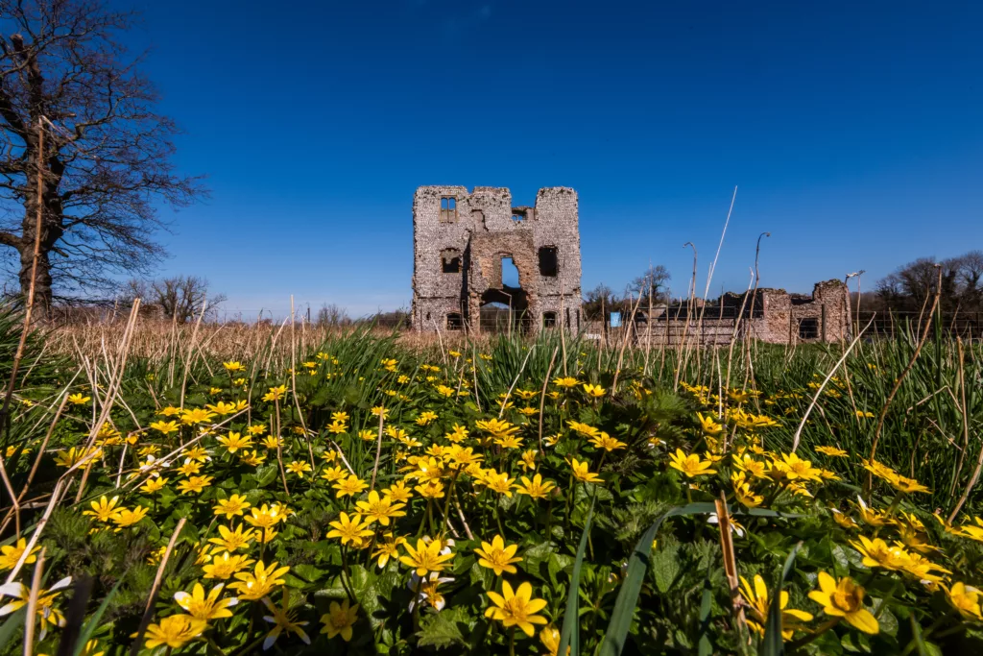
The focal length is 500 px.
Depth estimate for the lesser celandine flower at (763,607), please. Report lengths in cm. 24 centimeters
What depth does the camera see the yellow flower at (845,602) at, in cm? 23 centimeters
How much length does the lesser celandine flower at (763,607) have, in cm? 4 centimeters
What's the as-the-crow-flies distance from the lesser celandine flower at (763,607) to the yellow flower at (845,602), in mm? 36 millimeters
